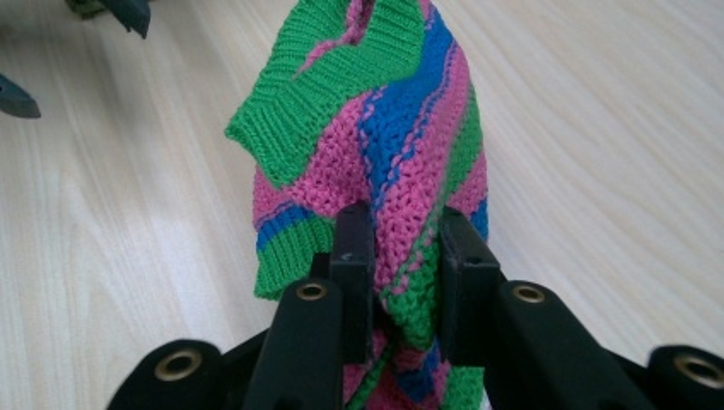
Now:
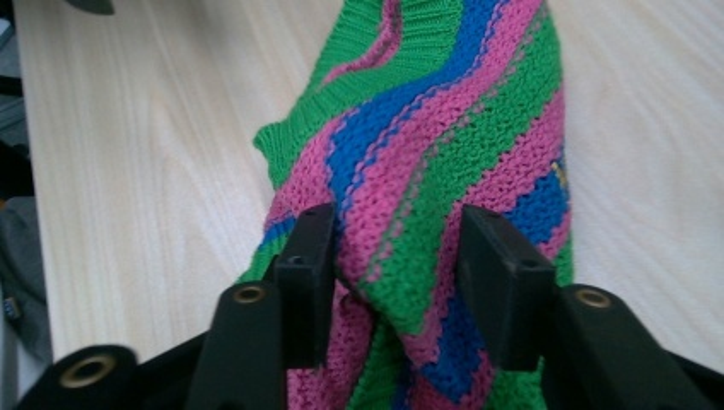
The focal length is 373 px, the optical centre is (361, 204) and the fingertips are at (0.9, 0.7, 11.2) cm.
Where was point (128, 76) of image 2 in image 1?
[40, 150]
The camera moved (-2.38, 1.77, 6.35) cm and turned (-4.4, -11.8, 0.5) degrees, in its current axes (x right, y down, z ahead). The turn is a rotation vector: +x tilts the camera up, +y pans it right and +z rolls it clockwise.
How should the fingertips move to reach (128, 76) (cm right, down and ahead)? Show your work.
Same point in image 1: (40, 150)
Lens distortion: small
With the camera's turn undone = (40, 150) rotated by (4.4, 11.8, -0.5) degrees = (152, 132)
Parallax in y = 132 − 76 = 56 px
Pixels from centre = 132 − 204 = -72 px
Depth = (focal length × move down − pixels from centre × move ahead) ÷ parallax = (373 × 1.77 − (-72) × 6.35) ÷ 56 = (660.21 − (-457.2)) ÷ 56 = 1117.41 ÷ 56 = 20.0 cm
Right of the camera ≈ -12.6 cm
Down from the camera ≈ -7.0 cm
Offset = (right, down, depth) − fingertips = (-12.6, -7.0, 20.0) − (0.9, 0.7, 11.2) = (-13.5, -7.7, 8.8) cm
Would closing now pinch that exact spot? no
